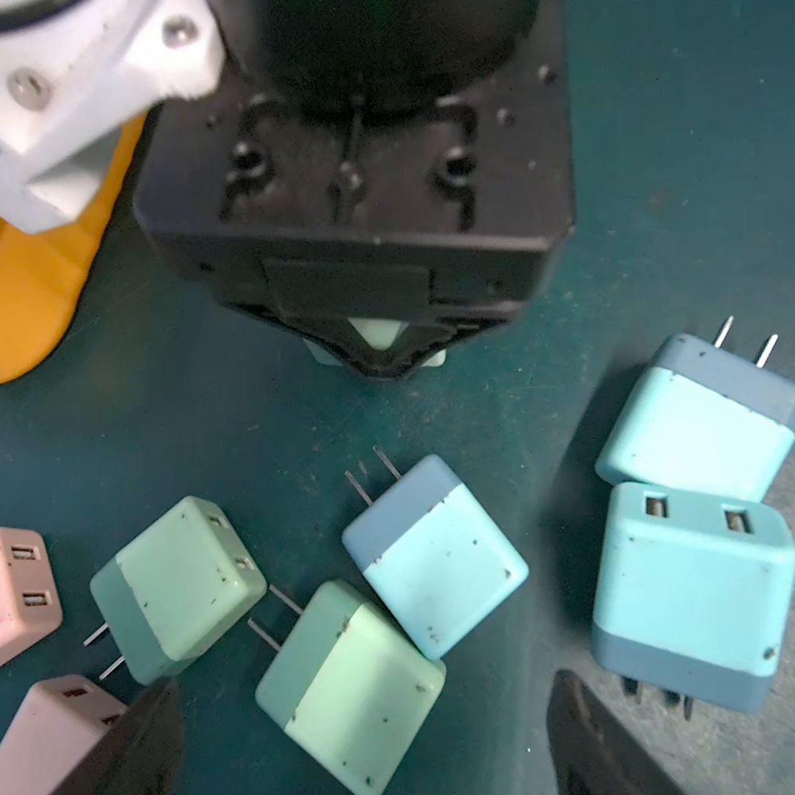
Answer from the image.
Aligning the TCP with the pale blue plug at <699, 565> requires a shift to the right.
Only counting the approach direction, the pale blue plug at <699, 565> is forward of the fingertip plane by 30mm.
